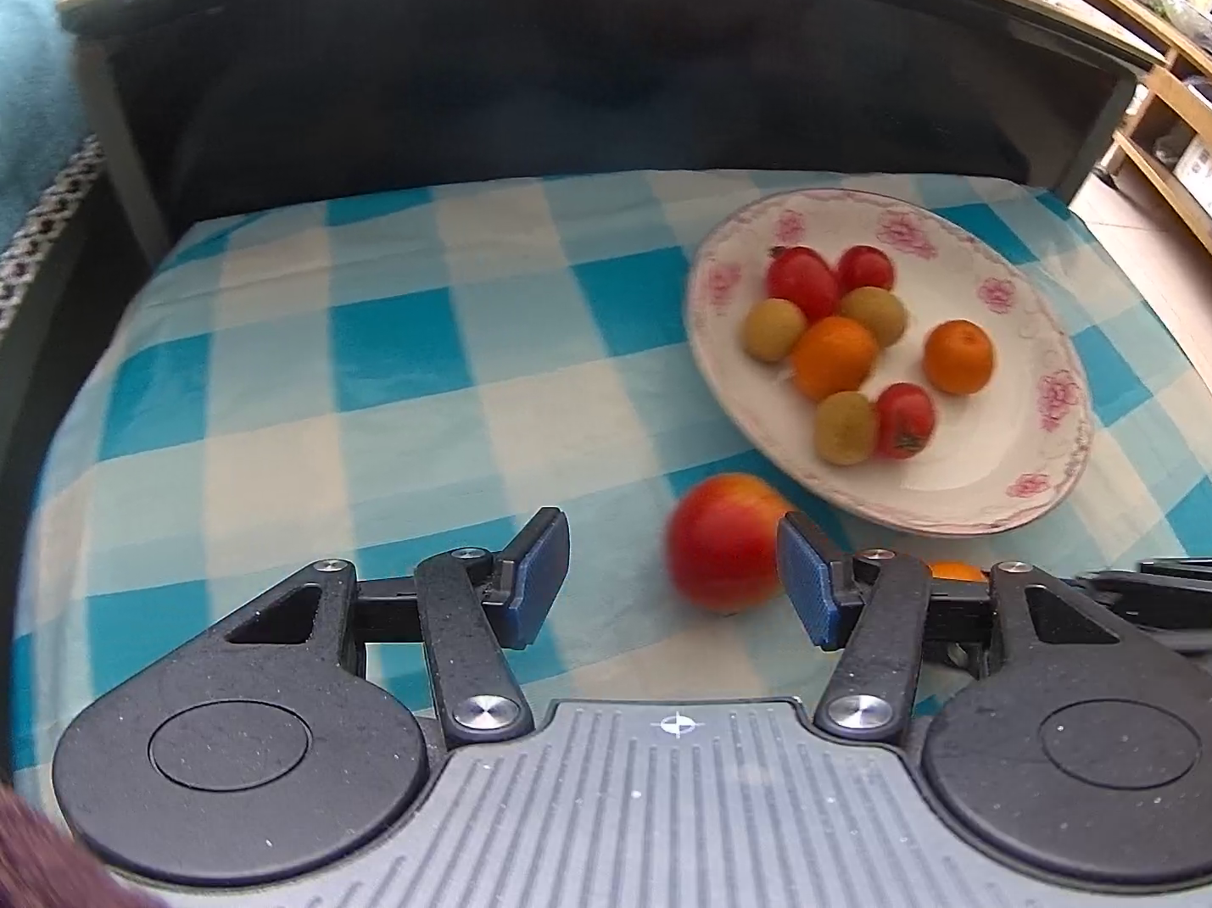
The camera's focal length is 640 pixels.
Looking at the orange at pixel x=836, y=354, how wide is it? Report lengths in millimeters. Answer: About 34 mm
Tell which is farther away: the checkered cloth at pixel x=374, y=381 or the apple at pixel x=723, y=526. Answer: The checkered cloth
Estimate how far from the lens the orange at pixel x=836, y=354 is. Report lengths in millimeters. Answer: About 228 mm
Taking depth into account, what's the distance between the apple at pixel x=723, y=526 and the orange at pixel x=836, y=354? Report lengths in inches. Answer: About 3.3 in
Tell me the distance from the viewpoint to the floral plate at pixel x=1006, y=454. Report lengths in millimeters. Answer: About 242 mm
